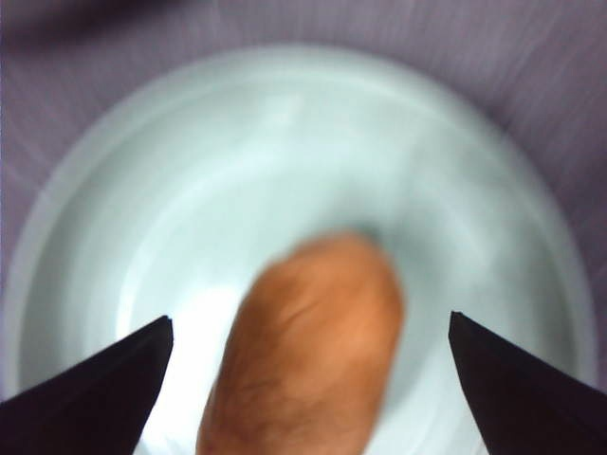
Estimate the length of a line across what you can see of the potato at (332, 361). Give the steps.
Real size ≈ 4.3 cm
Edge pixels: (231, 329), (388, 380)
Size in the image = √((388 - 231)² + (380 - 329)²) = 165 px
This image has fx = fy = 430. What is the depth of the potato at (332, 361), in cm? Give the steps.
Distance = focal length · real size / size in the image = 430 · 4.3 / 165 = 11.2 cm
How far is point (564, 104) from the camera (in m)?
0.16
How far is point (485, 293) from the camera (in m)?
0.15
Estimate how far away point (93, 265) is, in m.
0.16
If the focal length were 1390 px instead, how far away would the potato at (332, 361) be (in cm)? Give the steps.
Distance = focal length · real size / size in the image = 1390 · 4.3 / 165 = 36.2 cm
